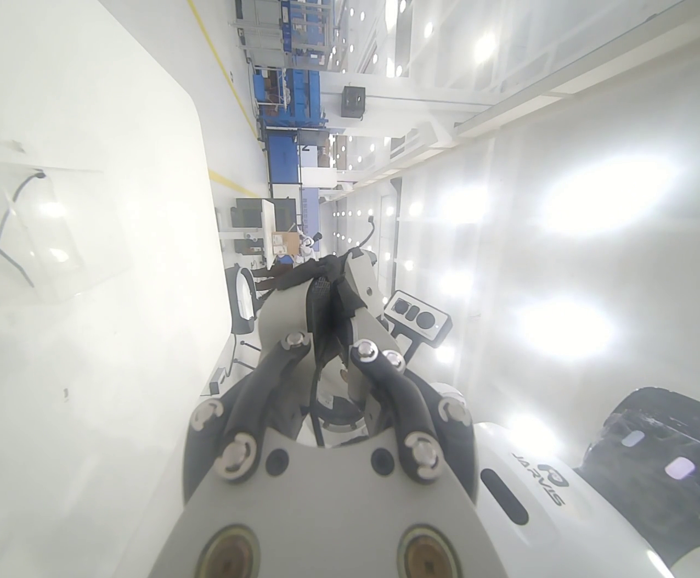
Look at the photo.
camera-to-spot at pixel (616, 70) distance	296 centimeters
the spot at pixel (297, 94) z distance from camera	505 centimeters
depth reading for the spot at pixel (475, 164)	457 centimeters
